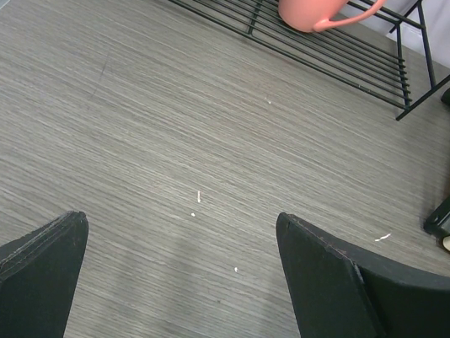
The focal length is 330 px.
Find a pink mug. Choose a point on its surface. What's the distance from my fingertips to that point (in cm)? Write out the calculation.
Where the fingertips would meet: pixel (181, 222), depth: about 14.9 cm
Pink mug: pixel (310, 0), depth: about 35.8 cm
Ahead = object depth - fingertip depth = 35.8 - 14.9 = 20.9 cm
Right of the fingertips: about 13.6 cm
Down from the fingertips: about -21.6 cm
Total distance = sqrt(ahead^2 + right^2 + down^2) = sqrt(20.9^2 + 13.6^2 + (-21.6)^2) = 33.0 cm
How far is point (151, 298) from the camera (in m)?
0.235
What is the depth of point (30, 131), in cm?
26.6
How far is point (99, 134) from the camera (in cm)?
28.1
